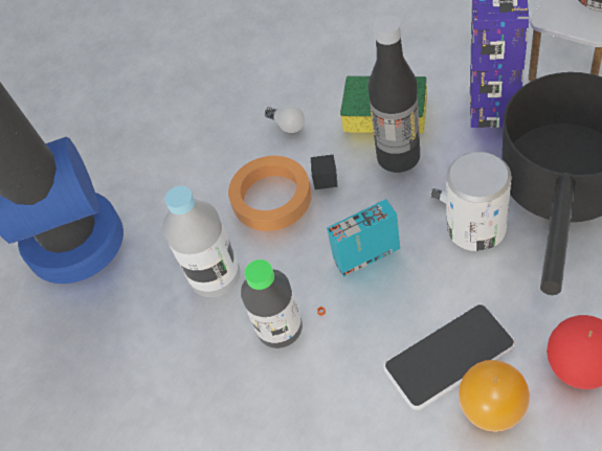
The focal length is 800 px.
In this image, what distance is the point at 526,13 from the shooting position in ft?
3.081

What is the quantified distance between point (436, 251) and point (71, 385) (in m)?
0.467

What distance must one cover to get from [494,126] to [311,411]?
1.542 ft

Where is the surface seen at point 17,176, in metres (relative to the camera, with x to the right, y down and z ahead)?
(-0.309, -0.054, 0.895)

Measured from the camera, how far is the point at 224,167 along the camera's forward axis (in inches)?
44.24

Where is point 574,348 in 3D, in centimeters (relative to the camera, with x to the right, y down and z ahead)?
(28.3, 12.8, 81.6)

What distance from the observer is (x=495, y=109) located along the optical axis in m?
1.062

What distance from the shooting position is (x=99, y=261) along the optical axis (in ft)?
3.408

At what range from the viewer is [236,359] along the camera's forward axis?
3.114ft

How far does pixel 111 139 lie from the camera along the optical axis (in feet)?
3.899

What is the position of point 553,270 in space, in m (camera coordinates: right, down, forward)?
(0.260, 0.046, 0.812)

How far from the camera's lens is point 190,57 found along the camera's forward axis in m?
1.267

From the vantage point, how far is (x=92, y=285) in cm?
104.3

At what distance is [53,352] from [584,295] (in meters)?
0.642

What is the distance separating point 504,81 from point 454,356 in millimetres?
365

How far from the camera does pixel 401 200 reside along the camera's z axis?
3.428 ft
